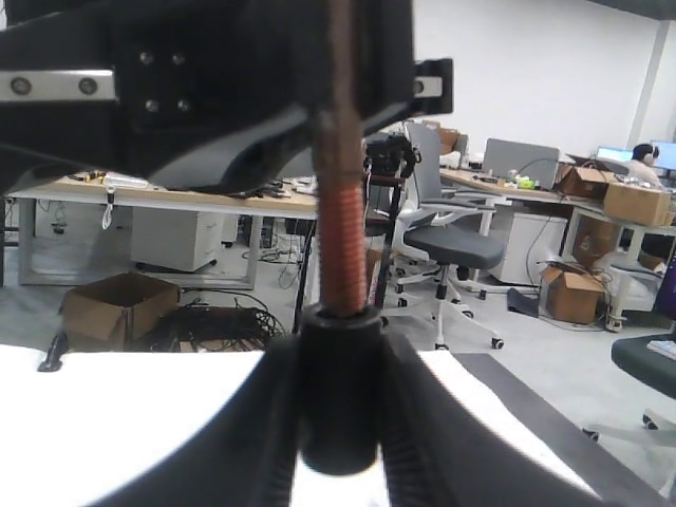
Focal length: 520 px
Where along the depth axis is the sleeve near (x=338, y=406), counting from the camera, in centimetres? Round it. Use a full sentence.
The sleeve near (x=338, y=406) lies at roughly 11 centimeters from the camera.
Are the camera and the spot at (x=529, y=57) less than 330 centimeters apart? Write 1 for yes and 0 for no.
0
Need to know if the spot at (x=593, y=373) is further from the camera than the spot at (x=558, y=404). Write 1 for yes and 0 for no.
1
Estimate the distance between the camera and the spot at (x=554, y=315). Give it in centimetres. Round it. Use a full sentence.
As far as I can tell, the spot at (x=554, y=315) is 320 centimeters from the camera.
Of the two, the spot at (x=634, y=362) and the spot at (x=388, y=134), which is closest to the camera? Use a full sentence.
The spot at (x=634, y=362) and the spot at (x=388, y=134) differ in depth, and the closer of them is the spot at (x=634, y=362).
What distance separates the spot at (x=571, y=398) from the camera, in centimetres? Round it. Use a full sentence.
From where the picture was taken, the spot at (x=571, y=398) is about 222 centimeters away.
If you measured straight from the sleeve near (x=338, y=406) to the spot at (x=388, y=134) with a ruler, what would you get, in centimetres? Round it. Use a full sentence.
The actual distance between the sleeve near (x=338, y=406) and the spot at (x=388, y=134) is close to 202 centimeters.
